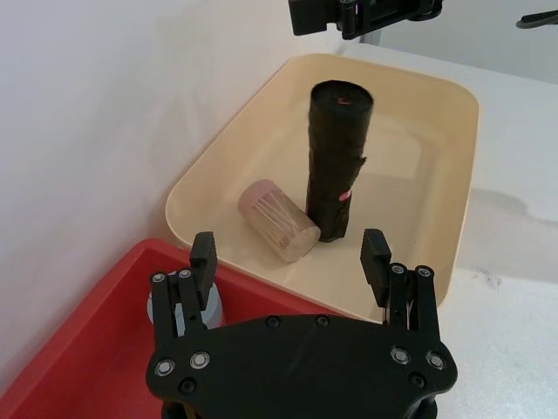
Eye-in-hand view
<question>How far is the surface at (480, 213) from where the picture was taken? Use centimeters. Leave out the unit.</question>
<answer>39.2</answer>
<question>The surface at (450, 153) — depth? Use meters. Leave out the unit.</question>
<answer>0.438</answer>
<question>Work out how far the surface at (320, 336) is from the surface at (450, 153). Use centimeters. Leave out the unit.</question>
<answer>40.3</answer>
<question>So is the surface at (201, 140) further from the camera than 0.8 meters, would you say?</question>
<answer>no</answer>
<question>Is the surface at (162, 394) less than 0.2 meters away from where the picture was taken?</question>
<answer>yes</answer>
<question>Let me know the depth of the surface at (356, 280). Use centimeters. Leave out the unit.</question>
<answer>33.8</answer>
